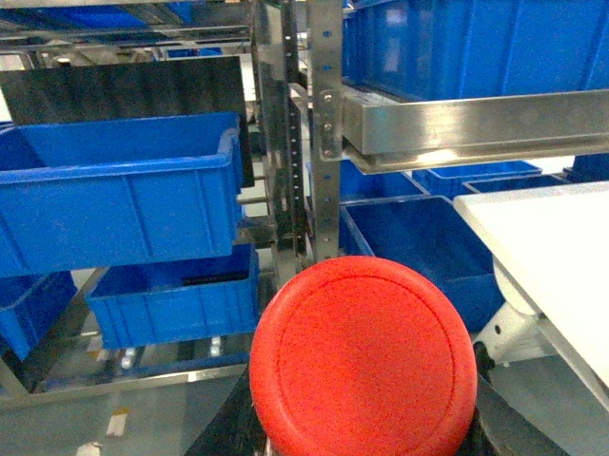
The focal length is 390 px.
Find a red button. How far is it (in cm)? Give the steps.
Location: (363, 356)
Edge pixels: (250, 355), (474, 355)
Apparent span = 474 - 250 = 224 px
Actual span: about 4.0 cm
Depth = focal length * actual span / apparent span = 390 * 4.0 / 224 = 7.0 cm
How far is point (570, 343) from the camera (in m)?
0.435
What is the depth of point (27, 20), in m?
0.606
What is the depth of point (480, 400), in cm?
6.8
